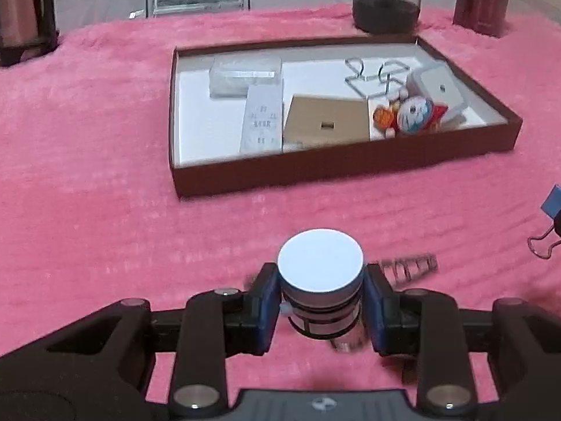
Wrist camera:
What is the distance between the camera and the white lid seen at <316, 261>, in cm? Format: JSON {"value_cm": 14}
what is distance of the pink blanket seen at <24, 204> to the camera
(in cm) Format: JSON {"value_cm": 31}
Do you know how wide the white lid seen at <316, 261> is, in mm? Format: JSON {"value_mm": 29}
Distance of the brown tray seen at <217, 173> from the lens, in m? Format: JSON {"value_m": 0.34}
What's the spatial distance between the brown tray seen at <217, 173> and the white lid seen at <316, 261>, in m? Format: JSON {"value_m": 0.22}
